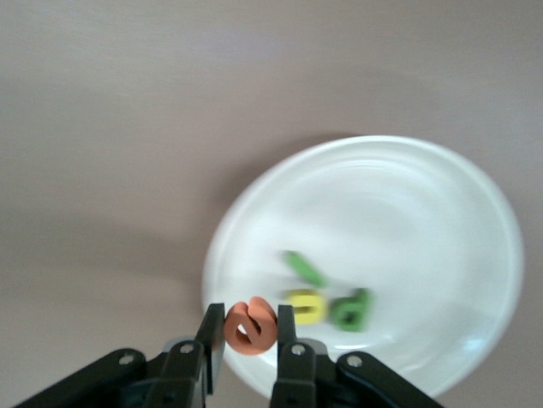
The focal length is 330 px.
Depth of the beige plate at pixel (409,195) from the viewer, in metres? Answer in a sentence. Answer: The distance between the camera and the beige plate at pixel (409,195) comes out to 0.220 m.
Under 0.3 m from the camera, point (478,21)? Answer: yes
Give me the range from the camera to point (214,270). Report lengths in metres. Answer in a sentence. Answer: The z-distance from the camera to point (214,270) is 0.218 m.
